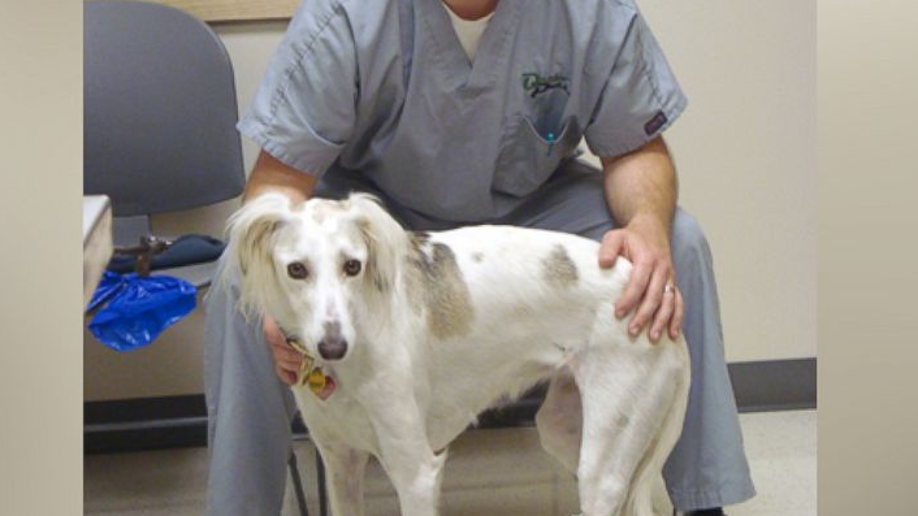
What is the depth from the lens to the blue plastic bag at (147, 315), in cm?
179.9
